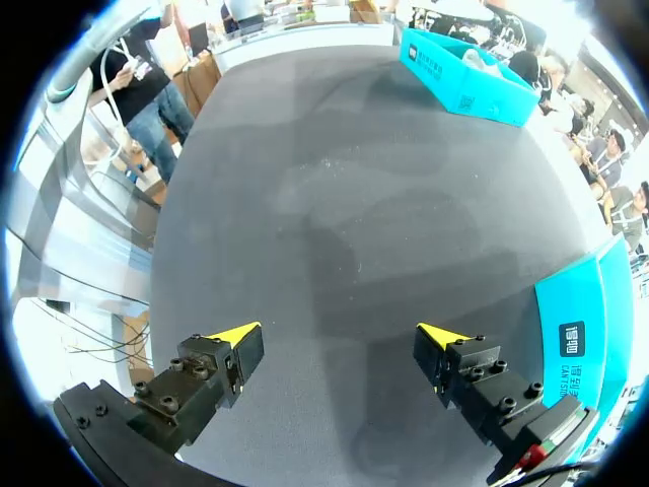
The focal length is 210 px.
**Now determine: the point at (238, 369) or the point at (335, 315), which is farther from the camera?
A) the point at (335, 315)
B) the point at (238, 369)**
A

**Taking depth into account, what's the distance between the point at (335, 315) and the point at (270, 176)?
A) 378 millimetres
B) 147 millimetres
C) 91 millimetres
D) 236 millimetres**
D

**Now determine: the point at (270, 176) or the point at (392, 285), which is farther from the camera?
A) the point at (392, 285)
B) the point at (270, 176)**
B

